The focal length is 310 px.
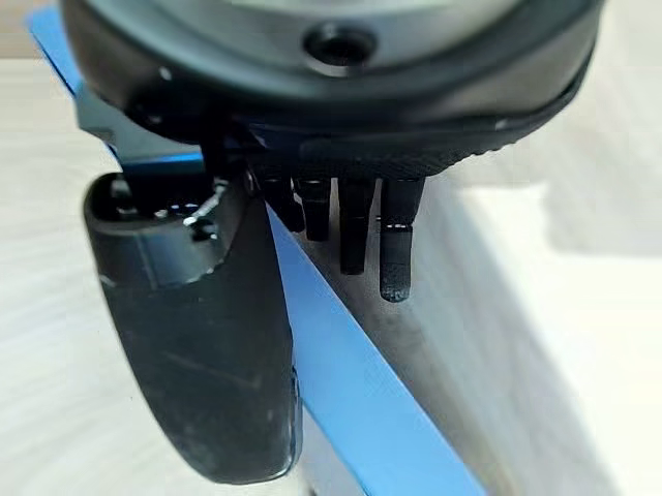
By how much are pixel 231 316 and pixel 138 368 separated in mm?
20

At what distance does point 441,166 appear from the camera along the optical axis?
0.073m

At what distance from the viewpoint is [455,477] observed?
0.091 meters

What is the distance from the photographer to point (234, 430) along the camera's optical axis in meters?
0.069

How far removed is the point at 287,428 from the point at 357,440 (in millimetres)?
21

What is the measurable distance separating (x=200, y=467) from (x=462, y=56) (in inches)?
3.92

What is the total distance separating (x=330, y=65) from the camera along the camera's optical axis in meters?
0.044

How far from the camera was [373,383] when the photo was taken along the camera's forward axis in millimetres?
86

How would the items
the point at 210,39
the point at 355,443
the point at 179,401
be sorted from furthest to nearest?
1. the point at 355,443
2. the point at 179,401
3. the point at 210,39

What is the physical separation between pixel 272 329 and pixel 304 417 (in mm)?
39

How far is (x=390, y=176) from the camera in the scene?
0.077 metres

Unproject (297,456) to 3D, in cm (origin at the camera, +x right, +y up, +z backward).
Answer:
(-0.9, -5.6, -8.9)

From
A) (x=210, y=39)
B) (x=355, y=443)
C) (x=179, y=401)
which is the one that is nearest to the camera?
(x=210, y=39)

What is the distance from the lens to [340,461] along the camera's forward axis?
85mm

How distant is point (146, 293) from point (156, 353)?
0.013m

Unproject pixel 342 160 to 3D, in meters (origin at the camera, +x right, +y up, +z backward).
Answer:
(0.003, 0.019, -0.061)

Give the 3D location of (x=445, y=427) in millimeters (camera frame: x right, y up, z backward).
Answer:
(56, -82, -152)

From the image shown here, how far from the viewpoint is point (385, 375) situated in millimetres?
87

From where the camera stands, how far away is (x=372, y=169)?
69 millimetres

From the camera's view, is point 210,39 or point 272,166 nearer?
point 210,39

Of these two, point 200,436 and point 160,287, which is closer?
point 160,287

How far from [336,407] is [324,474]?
0.115 ft

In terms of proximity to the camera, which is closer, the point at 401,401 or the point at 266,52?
the point at 266,52
